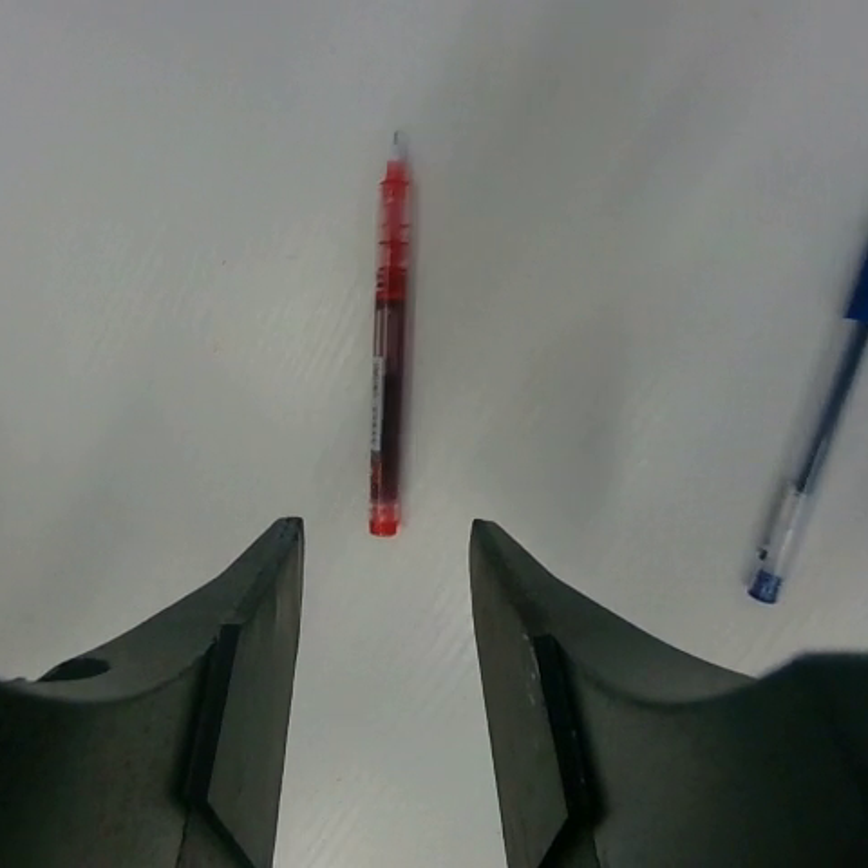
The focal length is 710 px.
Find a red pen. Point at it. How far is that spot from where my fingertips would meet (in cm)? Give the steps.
Where the fingertips would meet: pixel (385, 534), depth ≈ 14.9 cm
Red pen: pixel (396, 181), depth ≈ 21.0 cm
Forward = object depth − fingertip depth = 21.0 − 14.9 = 6.1 cm
Right of the fingertips ≈ 0.3 cm
Down from the fingertips ≈ -9.7 cm
Distance = √(forward² + right² + down²) = √(6.1² + 0.3² + (-9.7)²) = 11.5 cm
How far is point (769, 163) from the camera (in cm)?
19.1
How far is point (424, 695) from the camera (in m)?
0.25
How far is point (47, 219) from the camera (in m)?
0.24
